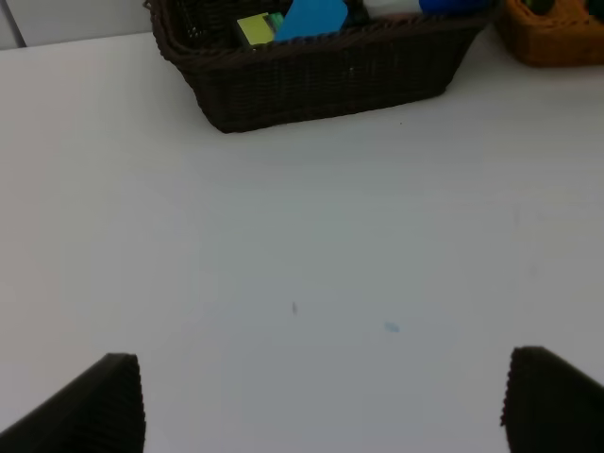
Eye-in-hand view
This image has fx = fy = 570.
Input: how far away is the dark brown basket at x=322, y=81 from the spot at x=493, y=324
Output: 24.3cm
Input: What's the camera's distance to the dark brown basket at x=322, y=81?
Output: 49.3cm
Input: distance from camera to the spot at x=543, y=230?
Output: 46.1cm
